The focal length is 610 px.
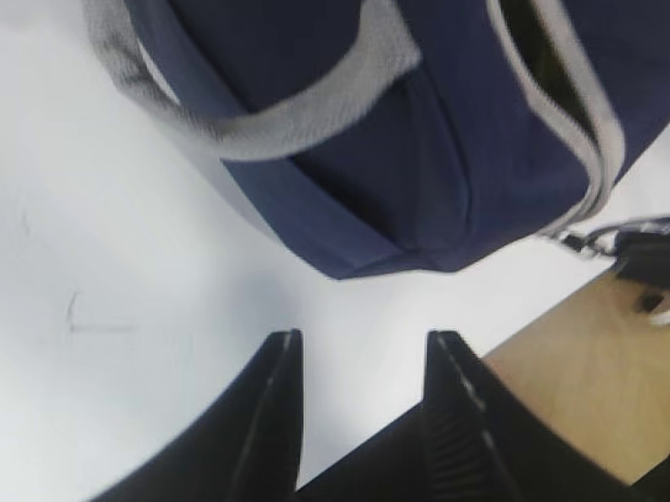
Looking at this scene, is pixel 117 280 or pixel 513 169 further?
pixel 117 280

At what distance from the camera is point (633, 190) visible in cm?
43.8

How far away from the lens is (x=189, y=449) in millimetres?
79

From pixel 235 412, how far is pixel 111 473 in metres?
0.283

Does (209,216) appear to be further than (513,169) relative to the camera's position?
Yes

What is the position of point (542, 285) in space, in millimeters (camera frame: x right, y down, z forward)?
(143, 24, 418)

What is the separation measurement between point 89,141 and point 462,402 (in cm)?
29.0

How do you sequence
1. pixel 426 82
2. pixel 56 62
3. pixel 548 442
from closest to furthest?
pixel 548 442
pixel 426 82
pixel 56 62

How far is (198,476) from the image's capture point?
7.3 centimetres

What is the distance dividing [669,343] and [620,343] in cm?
14.3

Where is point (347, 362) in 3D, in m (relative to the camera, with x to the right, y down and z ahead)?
(0.008, 0.067, 0.373)

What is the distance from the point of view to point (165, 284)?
33.9 cm

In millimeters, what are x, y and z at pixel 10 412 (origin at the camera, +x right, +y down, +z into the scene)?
(-163, 81, 319)

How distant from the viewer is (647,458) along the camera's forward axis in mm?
1386

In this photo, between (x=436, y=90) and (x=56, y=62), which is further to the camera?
(x=56, y=62)

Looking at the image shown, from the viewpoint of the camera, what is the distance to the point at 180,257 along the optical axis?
1.119ft

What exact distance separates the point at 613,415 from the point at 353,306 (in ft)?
3.926

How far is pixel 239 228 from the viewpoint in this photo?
13.80 inches

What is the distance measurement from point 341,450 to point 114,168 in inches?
8.24

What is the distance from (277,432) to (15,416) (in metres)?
0.282

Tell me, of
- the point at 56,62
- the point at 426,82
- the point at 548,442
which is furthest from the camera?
the point at 56,62

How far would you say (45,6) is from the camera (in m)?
0.317

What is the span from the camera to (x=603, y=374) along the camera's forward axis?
1.342 meters
